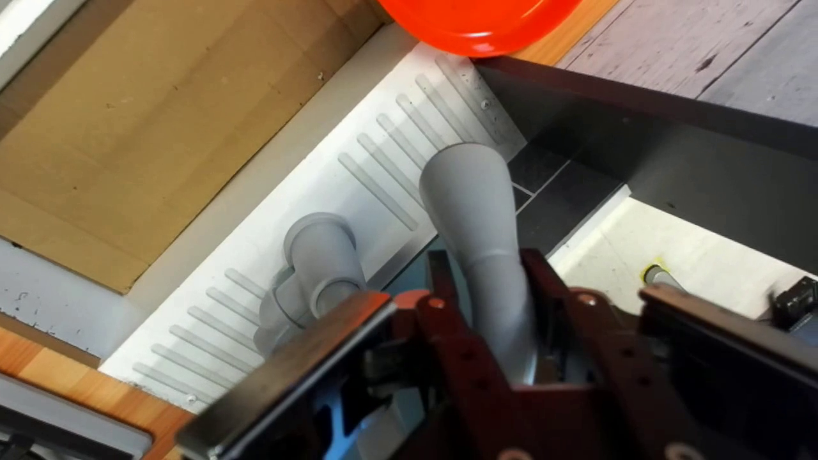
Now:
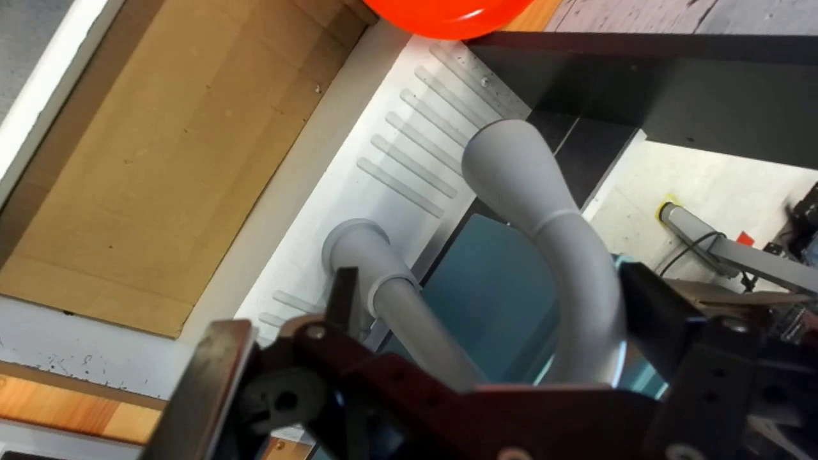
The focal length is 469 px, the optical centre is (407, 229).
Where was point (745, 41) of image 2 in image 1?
[736, 117]
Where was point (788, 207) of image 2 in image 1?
[772, 295]
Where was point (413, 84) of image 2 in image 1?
[412, 91]
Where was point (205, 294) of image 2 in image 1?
[162, 256]
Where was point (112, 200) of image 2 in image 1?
[86, 141]
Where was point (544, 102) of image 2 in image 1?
[540, 138]
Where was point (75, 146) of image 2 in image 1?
[58, 79]
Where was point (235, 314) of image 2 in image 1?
[182, 283]
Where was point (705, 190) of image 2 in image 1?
[694, 260]
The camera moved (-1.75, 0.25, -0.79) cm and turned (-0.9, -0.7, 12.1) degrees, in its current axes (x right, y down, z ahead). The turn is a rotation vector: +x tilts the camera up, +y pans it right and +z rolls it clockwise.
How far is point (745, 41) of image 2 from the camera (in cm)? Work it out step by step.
Same point in image 1: (736, 117)
Lens distortion: small
Corrected for the turn = (736, 117) rotated by (0.9, 0.7, -12.1) degrees = (714, 40)
Parallax in x = 714 - 745 = -31 px
Pixels from centre = 714 - 407 = 307 px
Depth = (focal length * move right - pixels from centre * move ahead) / parallax = (469 * (-1.75) - 307 * (-0.79)) / (-31) = (-820.75 - (-242.53)) / (-31) = -578.22 / (-31) = 18.7 cm
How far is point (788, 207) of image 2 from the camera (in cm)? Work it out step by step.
Same point in image 1: (772, 295)
Lens distortion: small
Corrected for the turn = (772, 295) rotated by (0.9, 0.7, -12.1) degrees = (786, 209)
Parallax in x = 786 - 788 = -2 px, too small to triangulate
Depth ≈ 182.4 cm
